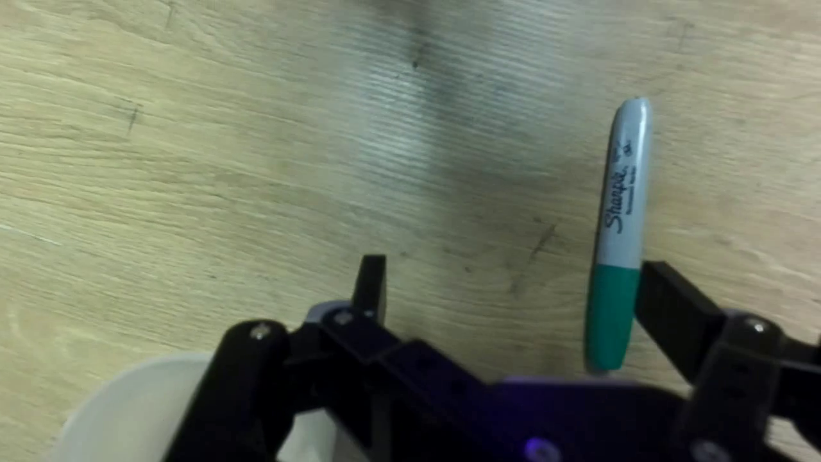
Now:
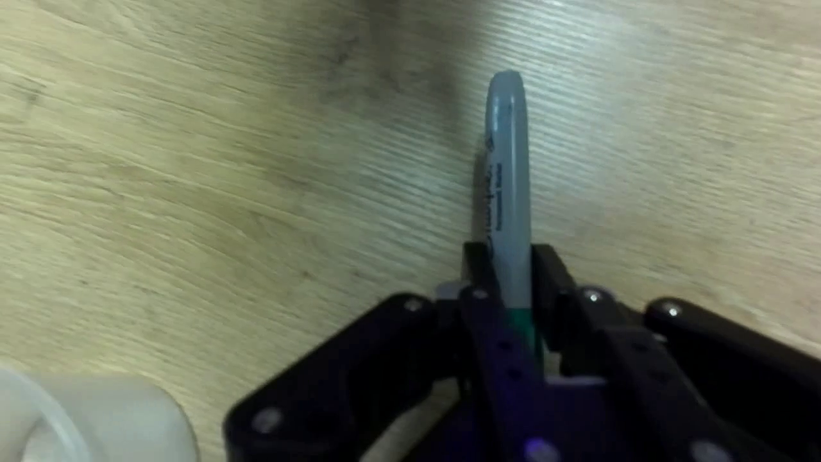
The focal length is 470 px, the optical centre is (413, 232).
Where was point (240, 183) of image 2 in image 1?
[337, 182]
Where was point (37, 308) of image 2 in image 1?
[175, 301]
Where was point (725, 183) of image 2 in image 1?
[739, 155]
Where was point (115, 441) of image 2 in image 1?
hidden
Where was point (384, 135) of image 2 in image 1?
[458, 131]
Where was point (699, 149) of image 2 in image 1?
[719, 127]
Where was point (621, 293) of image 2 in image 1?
[661, 249]
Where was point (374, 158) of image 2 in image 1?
[451, 152]
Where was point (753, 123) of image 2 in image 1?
[761, 103]
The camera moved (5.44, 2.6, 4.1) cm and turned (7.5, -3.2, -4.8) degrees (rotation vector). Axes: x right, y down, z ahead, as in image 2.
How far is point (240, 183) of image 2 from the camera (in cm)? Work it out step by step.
In image 1: (337, 182)
Lens distortion: small
Without the rotation = (337, 182) rotated by (-7.5, 3.2, 4.8) degrees = (366, 239)
Shift in x = 366 − 240 = 126 px
Pixels from centre = 366 − 413 = -47 px
Depth = (focal length × move right − pixels from centre × move ahead) / shift = (470 × 5.44 − (-47) × 4.1) / 126 = (2556.8 − (-192.7)) / 126 = 2749.5 / 126 = 21.8 cm
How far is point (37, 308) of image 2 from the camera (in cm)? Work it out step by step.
In image 1: (175, 301)
Lens distortion: small
Without the rotation = (175, 301) rotated by (-7.5, 3.2, 4.8) degrees = (194, 343)
Shift in x = 194 − 37 = 157 px
Pixels from centre = 194 − 413 = -219 px
Depth = (focal length × move right − pixels from centre × move ahead) / shift = (470 × 5.44 − (-219) × 4.1) / 157 = (2556.8 − (-897.9)) / 157 = 3454.7 / 157 = 22.0 cm
